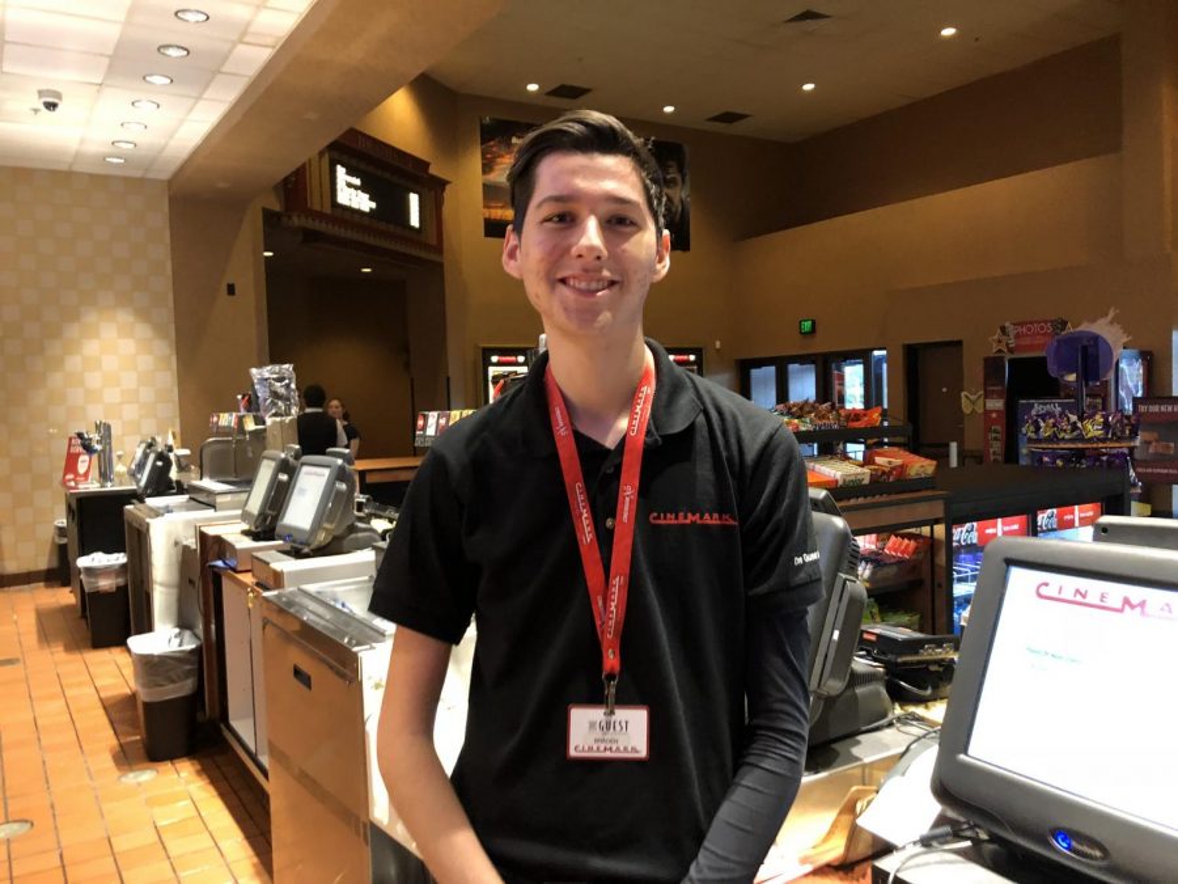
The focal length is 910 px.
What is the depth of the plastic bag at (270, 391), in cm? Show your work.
Opposite edges: (270, 364), (270, 418)
Real size ~ 29.5 cm
Apparent size = 418 - 364 = 54 px
Depth = focal length * real size / apparent size = 910 * 29.5 / 54 = 497.1 cm
